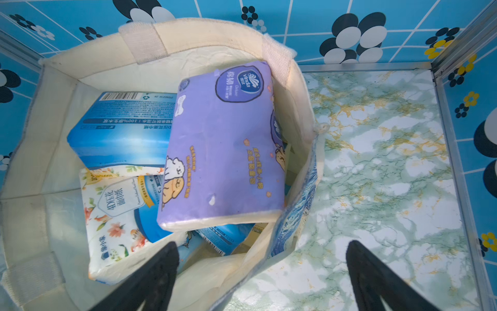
<question>To decrease the distance from the lilac pack, which vertical direction in the image should the gripper take?
(A) down (B) up</question>
<answer>(B) up</answer>
<question>What depth direction, closer to the camera or farther from it, takes the lilac pack to the canvas bag seen at (144, 58)?
(A) closer (B) farther</question>
<answer>(B) farther</answer>
<question>Moving the lilac pack horizontally to reach the canvas bag seen at (144, 58): right or left?
(A) right (B) left</question>
<answer>(B) left</answer>
<question>To get the lilac pack to the canvas bag seen at (144, 58), which way does it have to go in the frame: down or up?
(A) down (B) up</question>
<answer>(B) up</answer>
